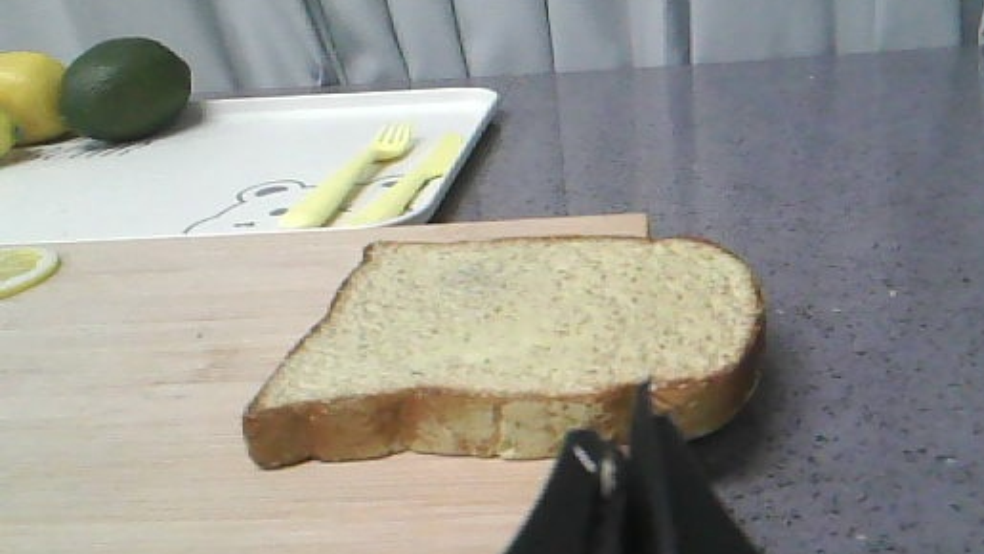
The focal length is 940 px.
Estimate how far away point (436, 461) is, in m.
0.259
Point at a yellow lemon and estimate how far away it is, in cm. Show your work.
Location: (31, 75)
Opposite edges: (31, 51), (34, 141)
Apparent span = √((34 − 31)² + (141 − 51)²) = 90 px
Physical span ≈ 6.1 cm
Distance from the camera = focal length × physical span / apparent span = 940 × 6.1 / 90 = 63.7 cm
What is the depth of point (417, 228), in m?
0.418
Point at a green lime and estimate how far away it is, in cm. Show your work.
Location: (125, 90)
Opposite edges: (125, 39), (125, 140)
Apparent span = 140 − 39 = 101 px
Physical span ≈ 6.7 cm
Distance from the camera = focal length × physical span / apparent span = 940 × 6.7 / 101 = 62.4 cm
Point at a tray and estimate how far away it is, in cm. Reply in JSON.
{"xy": [239, 157], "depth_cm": 59.0}
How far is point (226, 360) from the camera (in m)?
0.320
